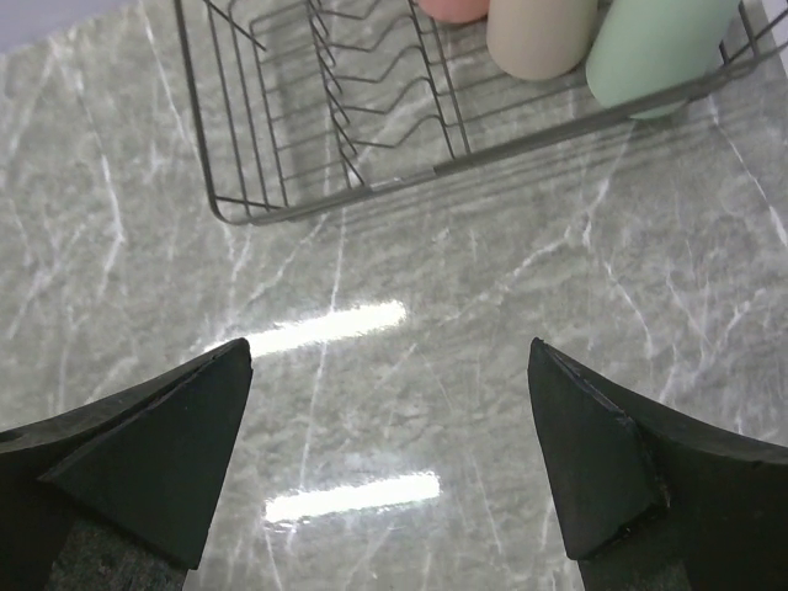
Operator: If this image were projected onto a see-through screen, is the beige cup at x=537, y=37 on the left or right for viewers behind the screen?
Robot: left
Operator: Which side edge of the frame is the beige cup farthest from: left or right?
Robot: left
